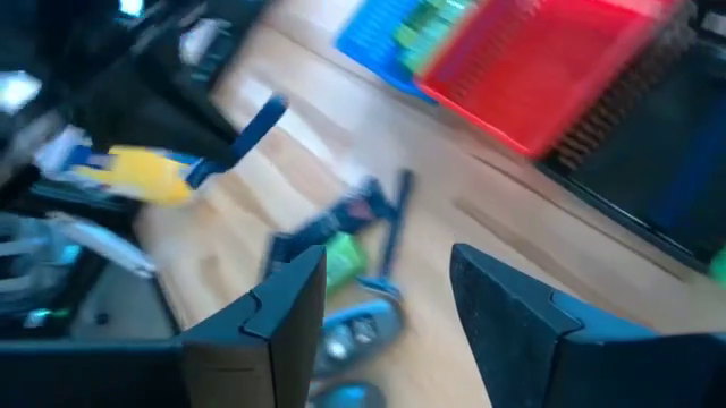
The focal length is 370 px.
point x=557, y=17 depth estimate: 30.3 cm
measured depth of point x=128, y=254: 52.9 cm
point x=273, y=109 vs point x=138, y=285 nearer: Point x=273, y=109
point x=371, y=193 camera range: 35.4 cm
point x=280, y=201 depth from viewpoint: 42.6 cm
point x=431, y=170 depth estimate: 33.4 cm
